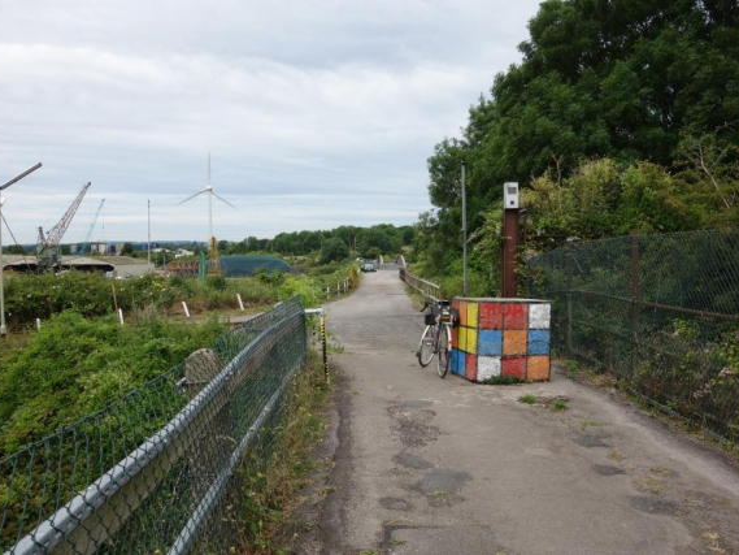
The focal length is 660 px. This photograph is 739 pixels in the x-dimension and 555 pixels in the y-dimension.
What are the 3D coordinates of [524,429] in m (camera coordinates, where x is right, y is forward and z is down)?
(1.64, 6.95, 1.61)

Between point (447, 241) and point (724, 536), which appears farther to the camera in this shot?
point (447, 241)

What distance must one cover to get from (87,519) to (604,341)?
8491 mm

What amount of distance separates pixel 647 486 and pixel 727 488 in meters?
0.59

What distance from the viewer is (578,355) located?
416 inches

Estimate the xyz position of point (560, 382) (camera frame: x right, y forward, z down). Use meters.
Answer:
(2.74, 9.41, 1.51)

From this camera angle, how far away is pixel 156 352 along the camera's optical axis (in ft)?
35.1

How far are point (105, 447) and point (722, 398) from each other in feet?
22.7

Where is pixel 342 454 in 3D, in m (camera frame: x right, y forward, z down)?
(-0.26, 6.18, 1.66)

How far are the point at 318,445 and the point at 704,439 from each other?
3.72m

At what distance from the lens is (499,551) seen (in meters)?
4.05

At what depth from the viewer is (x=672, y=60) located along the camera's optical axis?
20553 millimetres

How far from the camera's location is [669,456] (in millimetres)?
5842

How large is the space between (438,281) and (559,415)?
27.3 m

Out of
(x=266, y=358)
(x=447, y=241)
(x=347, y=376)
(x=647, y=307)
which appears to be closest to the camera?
(x=266, y=358)

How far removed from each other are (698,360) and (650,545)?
3.06 meters

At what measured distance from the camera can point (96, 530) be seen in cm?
214

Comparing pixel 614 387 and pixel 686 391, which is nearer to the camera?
pixel 686 391

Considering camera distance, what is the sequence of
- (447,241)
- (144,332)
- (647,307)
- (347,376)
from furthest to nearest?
(447,241) → (144,332) → (347,376) → (647,307)

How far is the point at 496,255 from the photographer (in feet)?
47.9

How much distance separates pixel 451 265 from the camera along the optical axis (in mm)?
36452

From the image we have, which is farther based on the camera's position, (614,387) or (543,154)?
(543,154)

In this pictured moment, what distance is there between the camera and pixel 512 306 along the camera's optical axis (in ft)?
30.9
